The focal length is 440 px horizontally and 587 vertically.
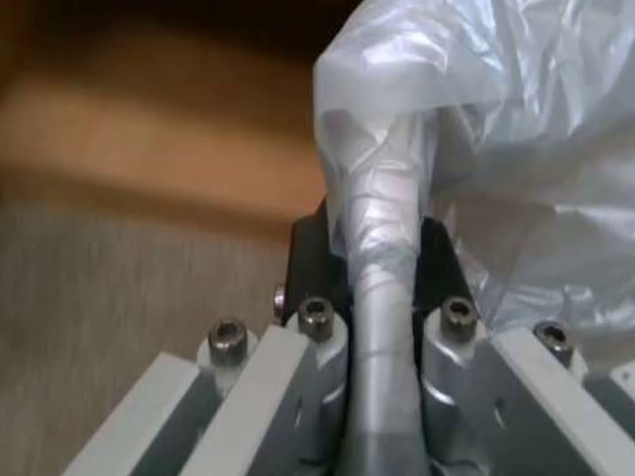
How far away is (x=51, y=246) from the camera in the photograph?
0.435 meters

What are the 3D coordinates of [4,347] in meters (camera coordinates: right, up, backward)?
(-0.282, -0.074, -0.397)

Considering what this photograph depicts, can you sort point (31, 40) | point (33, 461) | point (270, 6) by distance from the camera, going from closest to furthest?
1. point (33, 461)
2. point (31, 40)
3. point (270, 6)

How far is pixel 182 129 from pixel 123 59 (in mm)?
105

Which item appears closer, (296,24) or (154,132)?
(154,132)

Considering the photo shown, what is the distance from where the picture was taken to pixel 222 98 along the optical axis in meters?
0.486

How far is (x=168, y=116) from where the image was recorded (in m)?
0.457

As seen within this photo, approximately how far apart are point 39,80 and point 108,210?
0.127 meters

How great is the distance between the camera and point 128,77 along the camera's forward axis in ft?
1.551

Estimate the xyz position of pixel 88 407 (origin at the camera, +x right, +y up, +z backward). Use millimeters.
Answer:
(-203, -112, -392)

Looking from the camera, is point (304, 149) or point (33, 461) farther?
point (304, 149)

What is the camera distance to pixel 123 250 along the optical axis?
0.446m

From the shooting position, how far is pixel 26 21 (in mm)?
453

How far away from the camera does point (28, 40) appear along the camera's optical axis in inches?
18.15

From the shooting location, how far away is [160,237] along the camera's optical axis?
45.6 cm

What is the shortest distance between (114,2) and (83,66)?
9.9 cm

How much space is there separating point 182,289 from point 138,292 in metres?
0.042

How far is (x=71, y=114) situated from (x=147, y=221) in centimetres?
11.0

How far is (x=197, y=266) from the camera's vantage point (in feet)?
1.494

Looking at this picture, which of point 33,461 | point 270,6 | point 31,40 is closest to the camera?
point 33,461

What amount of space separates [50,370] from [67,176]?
0.133 metres

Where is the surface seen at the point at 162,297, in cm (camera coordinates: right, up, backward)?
(-15.5, -4.4, -43.9)
